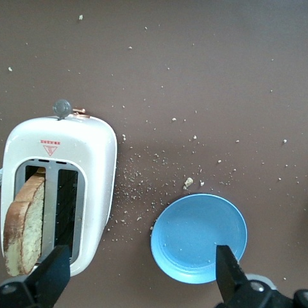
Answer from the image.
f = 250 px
<question>Teleop check — nudging the hand 9 cm forward, would it still be short of the white toaster at 57,155? Return a boolean.</question>
<answer>True</answer>
<question>How far away from the fingertips is the blue plate at 199,238? Round it.</question>
<answer>38 cm</answer>
<question>Should the TCP slide left or right to align with the white toaster at 57,155?</question>
<answer>Left</answer>
